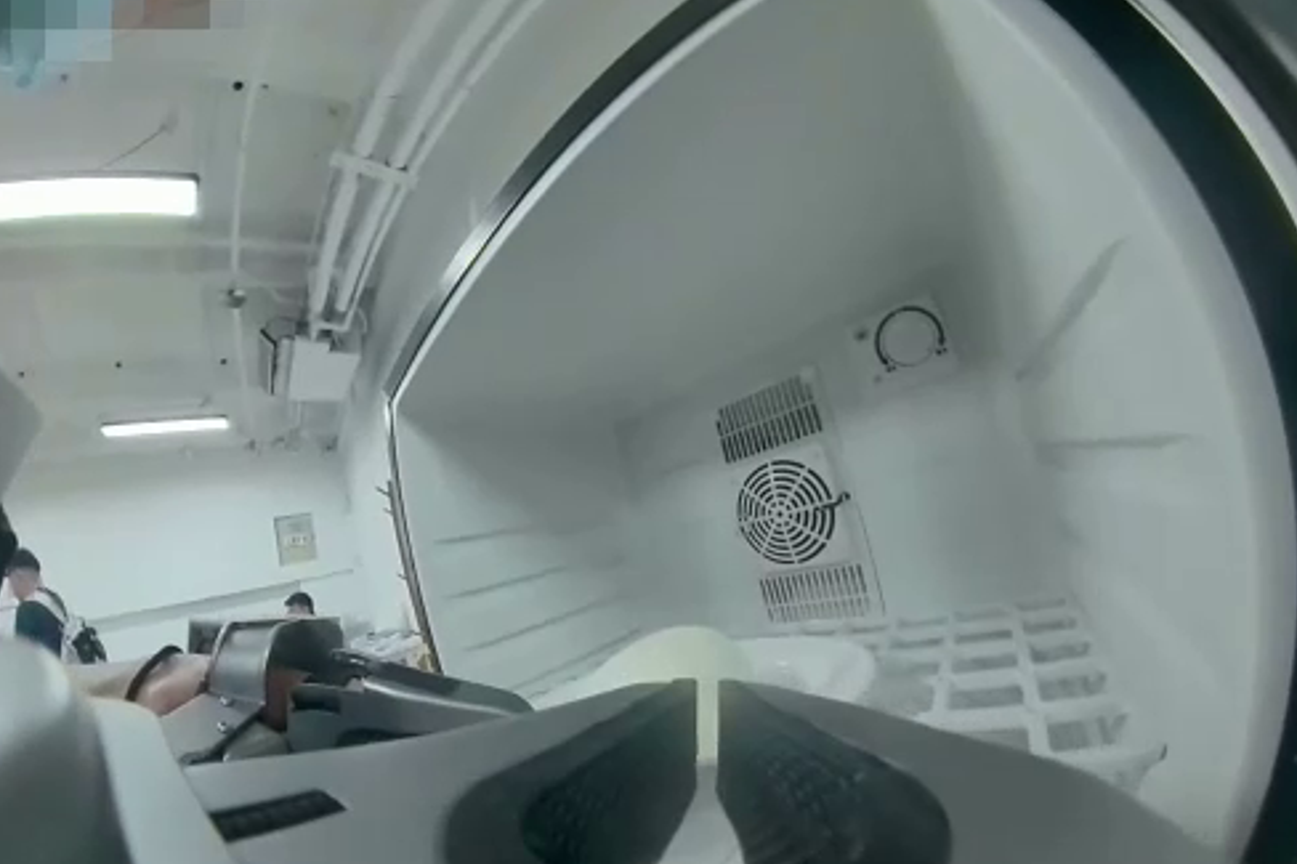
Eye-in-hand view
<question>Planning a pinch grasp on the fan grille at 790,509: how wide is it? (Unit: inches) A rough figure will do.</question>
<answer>3 in</answer>
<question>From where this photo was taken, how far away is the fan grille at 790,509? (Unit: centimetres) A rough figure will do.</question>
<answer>29 cm</answer>
